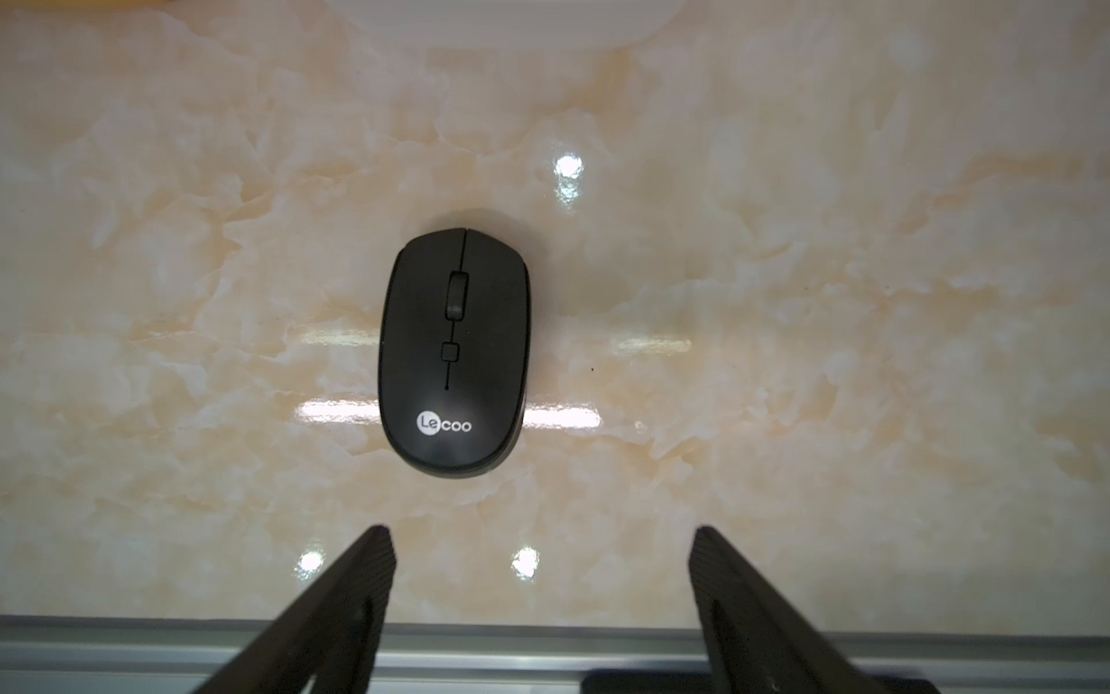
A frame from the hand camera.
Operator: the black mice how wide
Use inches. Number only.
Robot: 2.2
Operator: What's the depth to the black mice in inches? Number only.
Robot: 5.6
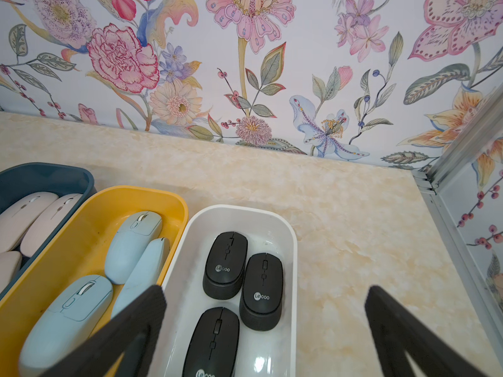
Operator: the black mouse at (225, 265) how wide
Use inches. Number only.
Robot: 2.2
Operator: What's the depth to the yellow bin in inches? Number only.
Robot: 12.1
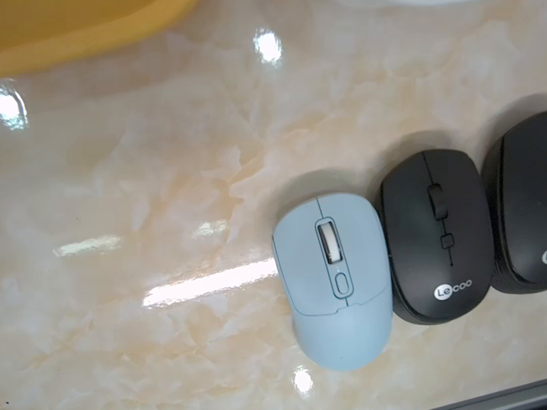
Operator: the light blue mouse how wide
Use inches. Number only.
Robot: 2.1
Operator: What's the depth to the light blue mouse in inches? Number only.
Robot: 6.6
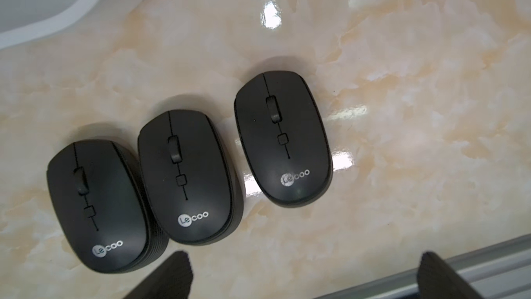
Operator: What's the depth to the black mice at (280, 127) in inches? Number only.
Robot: 6.9
